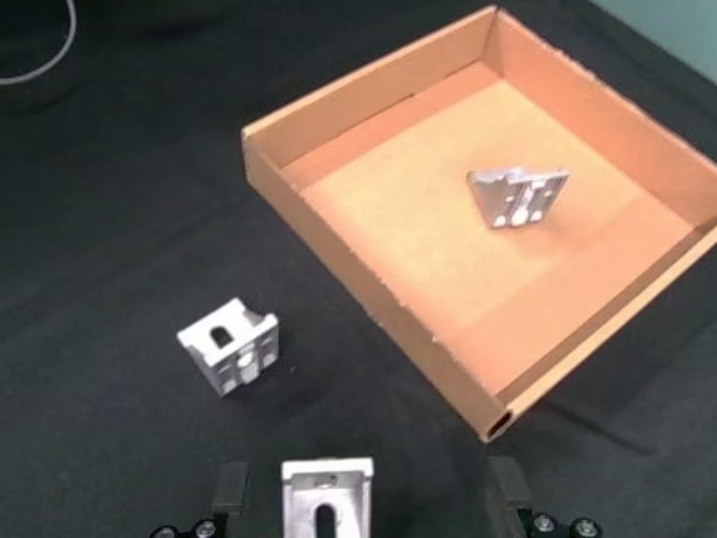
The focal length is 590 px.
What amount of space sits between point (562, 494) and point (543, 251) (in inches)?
5.21

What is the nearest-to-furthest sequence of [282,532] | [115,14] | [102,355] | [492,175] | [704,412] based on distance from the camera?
[282,532], [102,355], [704,412], [492,175], [115,14]

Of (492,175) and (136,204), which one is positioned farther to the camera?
(492,175)

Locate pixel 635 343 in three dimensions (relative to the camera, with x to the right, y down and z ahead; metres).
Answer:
(0.145, 0.039, 0.316)

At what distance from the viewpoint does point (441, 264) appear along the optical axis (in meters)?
0.326

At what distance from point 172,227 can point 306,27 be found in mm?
194

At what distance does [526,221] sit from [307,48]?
19.6 cm

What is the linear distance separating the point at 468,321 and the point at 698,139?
226 millimetres

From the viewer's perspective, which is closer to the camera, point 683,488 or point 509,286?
point 683,488

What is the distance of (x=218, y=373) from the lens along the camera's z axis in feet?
0.839

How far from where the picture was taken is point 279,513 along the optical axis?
25.1cm

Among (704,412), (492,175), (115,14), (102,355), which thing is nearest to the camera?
(102,355)

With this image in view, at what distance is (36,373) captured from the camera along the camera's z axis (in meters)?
0.270

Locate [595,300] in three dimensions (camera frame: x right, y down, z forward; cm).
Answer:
(12.8, 1.7, 32.5)

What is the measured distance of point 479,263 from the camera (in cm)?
32.9

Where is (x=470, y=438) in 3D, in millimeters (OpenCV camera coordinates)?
(52, 80, 278)

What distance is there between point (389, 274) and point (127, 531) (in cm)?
17.6

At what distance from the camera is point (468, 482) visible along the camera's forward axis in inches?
10.53

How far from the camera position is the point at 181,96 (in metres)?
0.374

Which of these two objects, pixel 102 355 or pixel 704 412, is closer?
pixel 102 355

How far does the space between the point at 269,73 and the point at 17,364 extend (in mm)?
240

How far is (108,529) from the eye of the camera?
0.785ft

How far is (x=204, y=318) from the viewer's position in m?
0.288
